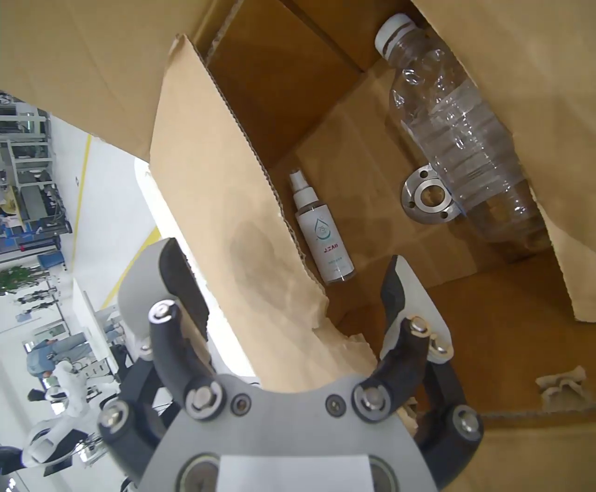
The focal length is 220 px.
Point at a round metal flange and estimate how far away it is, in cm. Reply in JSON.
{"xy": [429, 198], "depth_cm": 20.9}
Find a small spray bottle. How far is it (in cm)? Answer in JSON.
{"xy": [323, 235], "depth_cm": 25.8}
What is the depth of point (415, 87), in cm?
16.6
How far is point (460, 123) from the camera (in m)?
0.152
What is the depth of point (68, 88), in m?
0.134
